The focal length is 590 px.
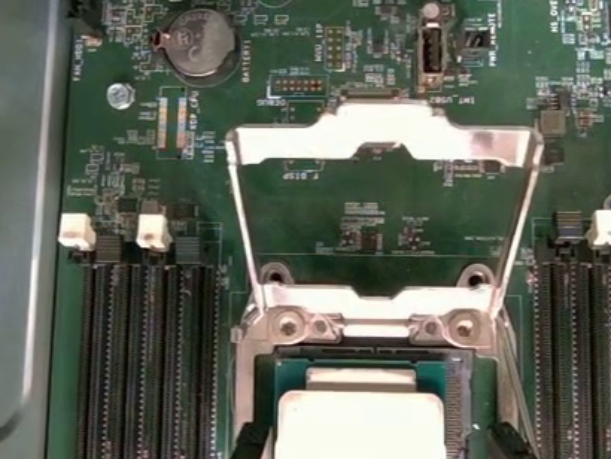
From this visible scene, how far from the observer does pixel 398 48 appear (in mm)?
166

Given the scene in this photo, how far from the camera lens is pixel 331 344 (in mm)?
159

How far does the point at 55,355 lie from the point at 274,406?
2.51 inches

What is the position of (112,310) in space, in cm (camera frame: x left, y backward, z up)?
(5.3, -16.7, -2.2)

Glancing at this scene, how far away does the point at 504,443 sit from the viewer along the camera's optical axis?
136 millimetres

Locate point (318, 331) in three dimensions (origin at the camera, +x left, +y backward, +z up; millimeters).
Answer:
(-4, -159, -27)

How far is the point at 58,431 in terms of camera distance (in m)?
0.17

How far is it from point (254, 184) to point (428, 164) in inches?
1.96

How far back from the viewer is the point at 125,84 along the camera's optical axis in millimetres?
173

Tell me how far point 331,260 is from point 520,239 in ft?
0.17

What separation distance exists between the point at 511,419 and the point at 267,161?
0.316 feet

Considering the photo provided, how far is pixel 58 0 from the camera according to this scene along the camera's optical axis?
0.17m

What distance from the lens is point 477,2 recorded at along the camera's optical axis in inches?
6.50

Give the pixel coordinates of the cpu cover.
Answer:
[385,142]

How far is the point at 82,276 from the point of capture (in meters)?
0.17
